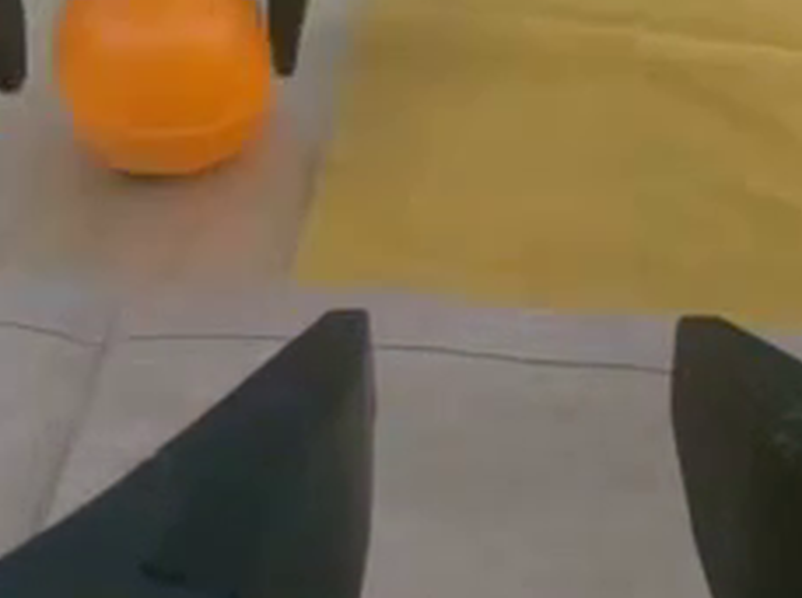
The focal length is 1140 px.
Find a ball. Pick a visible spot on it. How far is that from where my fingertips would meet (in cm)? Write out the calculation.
Where the fingertips would meet: pixel (515, 396), depth ≈ 10.9 cm
Ball: pixel (166, 61), depth ≈ 26.2 cm
Forward = object depth - fingertip depth = 26.2 - 10.9 = 15.3 cm
Right of the fingertips ≈ -6.5 cm
Down from the fingertips ≈ -5.1 cm
Straight-line distance = √(forward² + right² + down²) = √(15.3² + (-6.5)² + (-5.1)²) = 17.4 cm
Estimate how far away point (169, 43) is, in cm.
26.3
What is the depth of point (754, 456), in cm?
8.7
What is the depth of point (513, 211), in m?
0.272
